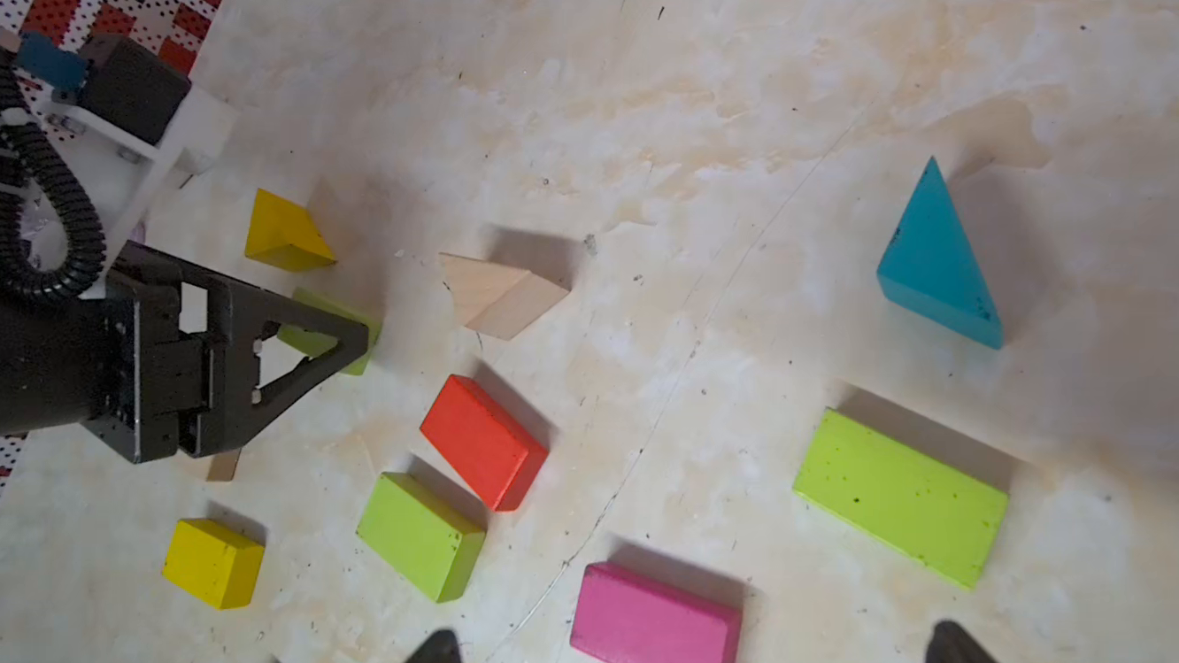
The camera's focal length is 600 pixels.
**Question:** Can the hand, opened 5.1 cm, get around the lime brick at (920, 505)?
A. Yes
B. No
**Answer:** A. Yes

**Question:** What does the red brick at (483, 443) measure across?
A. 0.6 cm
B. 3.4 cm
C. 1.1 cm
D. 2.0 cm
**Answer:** B. 3.4 cm

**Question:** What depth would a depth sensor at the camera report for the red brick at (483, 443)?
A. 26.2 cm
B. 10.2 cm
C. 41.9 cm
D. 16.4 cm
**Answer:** A. 26.2 cm

